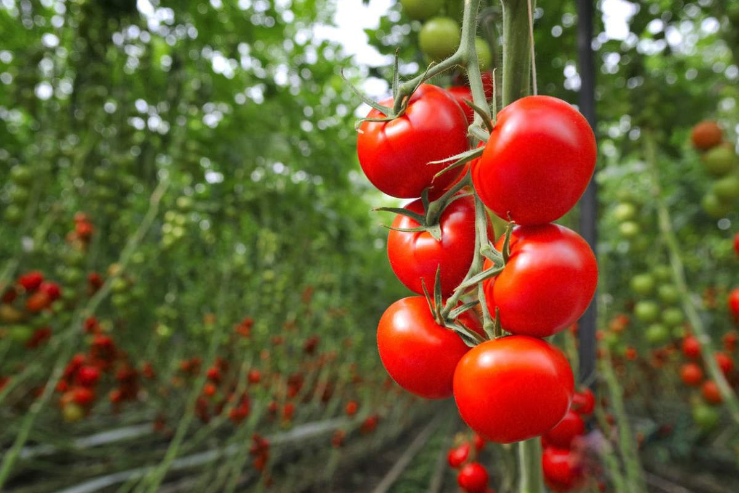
how wide the tomato at (536, 161) is in cm? Tell me briefly.
The estimated width of the tomato at (536, 161) is 6.8 cm.
What's the camera depth reading for the tomato at (536, 161) in cm? Tell me briefly.
Measured from the camera, the tomato at (536, 161) is 29.0 cm away.
